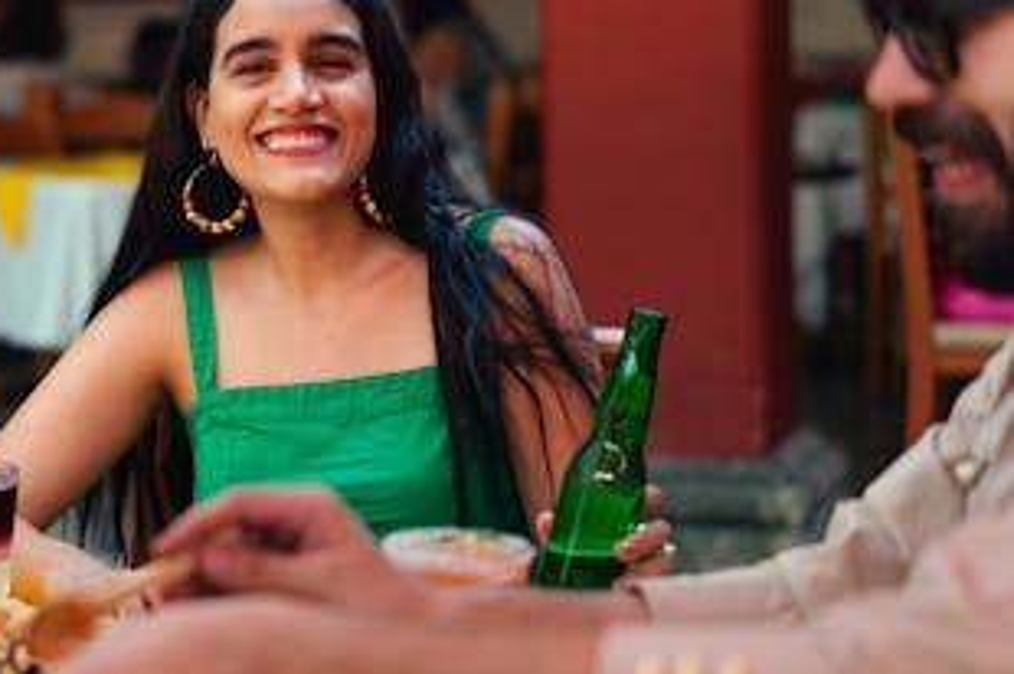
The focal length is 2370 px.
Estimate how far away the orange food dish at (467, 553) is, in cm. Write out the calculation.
Endpoints: (383, 552), (536, 552)
True span ≈ 13.1 cm
Span in the image = 536 − 383 = 153 px
Depth = focal length × true span / span in the image = 2370 × 13.1 / 153 = 202.9 cm
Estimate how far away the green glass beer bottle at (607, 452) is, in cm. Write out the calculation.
Endpoints: (664, 314), (568, 590)
True span ≈ 28.3 cm
Span in the image = √((664 − 568)² + (590 − 314)²) = 292 px
Depth = focal length × true span / span in the image = 2370 × 28.3 / 292 = 229.7 cm
